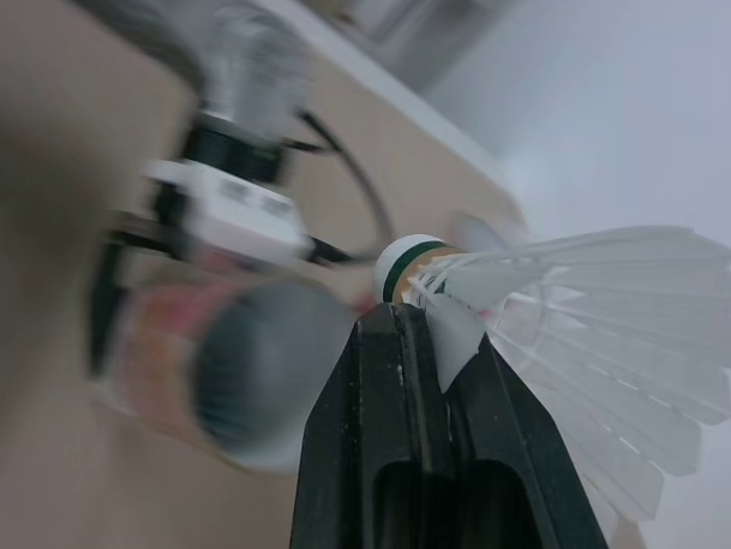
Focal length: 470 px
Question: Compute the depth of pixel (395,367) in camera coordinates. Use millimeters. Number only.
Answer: 68

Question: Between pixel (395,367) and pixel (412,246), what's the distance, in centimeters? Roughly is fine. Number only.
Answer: 5

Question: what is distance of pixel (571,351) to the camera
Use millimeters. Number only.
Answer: 113

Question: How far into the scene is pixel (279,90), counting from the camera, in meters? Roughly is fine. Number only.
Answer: 0.25

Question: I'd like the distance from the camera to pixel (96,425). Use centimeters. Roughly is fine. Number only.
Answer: 23

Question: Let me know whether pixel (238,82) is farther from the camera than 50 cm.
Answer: no

